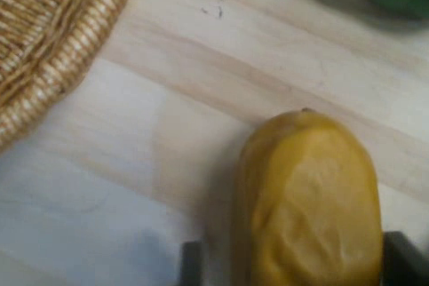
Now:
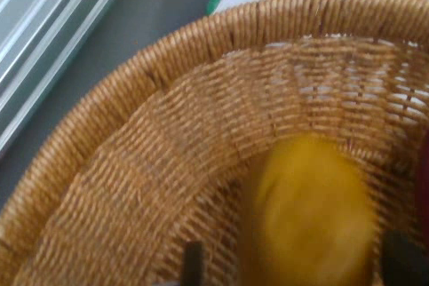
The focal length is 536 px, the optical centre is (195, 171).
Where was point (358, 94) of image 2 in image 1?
out of view
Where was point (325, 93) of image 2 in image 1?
out of view
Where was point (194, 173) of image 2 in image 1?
out of view
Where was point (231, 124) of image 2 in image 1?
out of view
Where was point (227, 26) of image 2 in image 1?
out of view
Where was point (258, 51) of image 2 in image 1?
out of view
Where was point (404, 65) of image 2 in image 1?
out of view
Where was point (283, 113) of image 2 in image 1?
out of view
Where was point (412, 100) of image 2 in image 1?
out of view
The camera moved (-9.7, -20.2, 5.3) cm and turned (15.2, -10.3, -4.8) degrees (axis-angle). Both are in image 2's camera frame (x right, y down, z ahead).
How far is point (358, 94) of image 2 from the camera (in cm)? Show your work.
Same point in image 1: out of view, so can't triangulate
Depth ≈ 27.0 cm
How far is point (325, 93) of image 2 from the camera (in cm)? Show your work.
Same point in image 1: out of view, so can't triangulate
Depth ≈ 27.2 cm
